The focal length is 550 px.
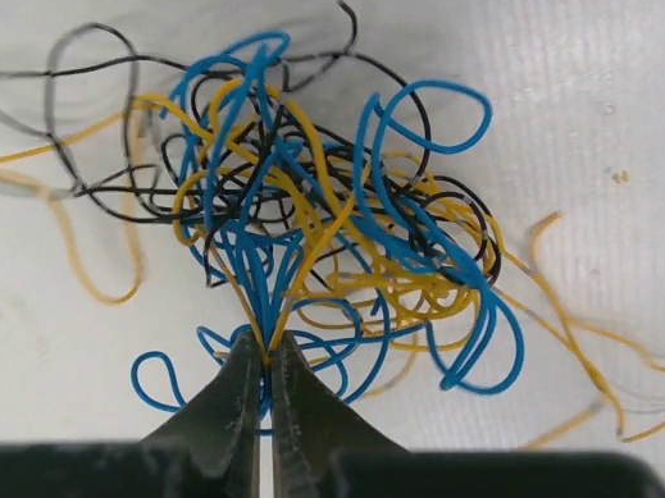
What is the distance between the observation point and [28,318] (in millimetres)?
234

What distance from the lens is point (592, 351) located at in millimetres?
200

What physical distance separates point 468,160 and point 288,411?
0.121 meters

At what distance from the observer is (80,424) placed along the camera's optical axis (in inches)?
9.97

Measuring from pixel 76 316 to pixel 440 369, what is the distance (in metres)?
0.154

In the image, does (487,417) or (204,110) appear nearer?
(204,110)

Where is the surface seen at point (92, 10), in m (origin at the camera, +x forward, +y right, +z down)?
(0.182, -0.081, -0.081)

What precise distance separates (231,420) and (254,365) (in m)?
0.028

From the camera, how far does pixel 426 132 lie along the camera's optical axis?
0.181 meters

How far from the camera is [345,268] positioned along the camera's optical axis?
198 millimetres

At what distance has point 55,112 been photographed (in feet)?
0.647

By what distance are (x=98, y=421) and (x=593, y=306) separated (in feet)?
0.709

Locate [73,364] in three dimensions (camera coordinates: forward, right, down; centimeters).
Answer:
(24.0, -11.9, 5.3)

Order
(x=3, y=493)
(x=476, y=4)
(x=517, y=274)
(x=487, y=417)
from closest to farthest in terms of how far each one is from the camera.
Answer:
(x=3, y=493), (x=476, y=4), (x=517, y=274), (x=487, y=417)

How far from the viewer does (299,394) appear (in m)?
0.095

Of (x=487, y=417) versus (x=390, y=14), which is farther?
(x=487, y=417)

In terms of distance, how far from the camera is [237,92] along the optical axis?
0.540 feet

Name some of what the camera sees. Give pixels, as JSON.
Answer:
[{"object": "cables", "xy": [332, 218]}]
